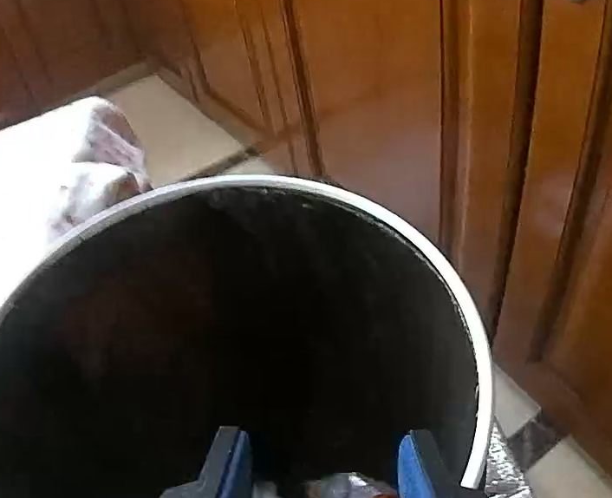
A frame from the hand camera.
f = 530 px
In the comparison between the point at (17, 88) and the point at (313, 117), the closer to the camera is the point at (313, 117).
As for the point at (33, 184) and the point at (43, 383), the farther away is the point at (33, 184).
The photo places the point at (261, 253) at a depth of 0.251 m.
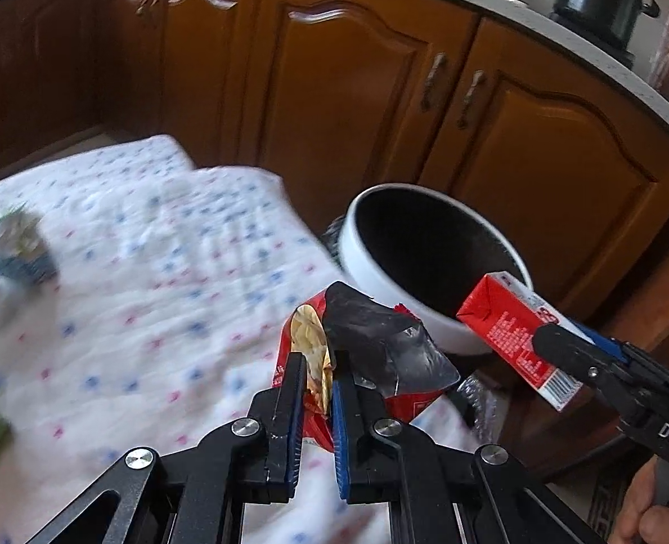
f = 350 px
In the comparison between the point at (190, 284) and the point at (346, 253), the closer to the camera is the point at (190, 284).
As for the point at (452, 460) and the point at (485, 206), the farther away is the point at (485, 206).
The photo places the point at (71, 355) at a depth of 0.177 m.
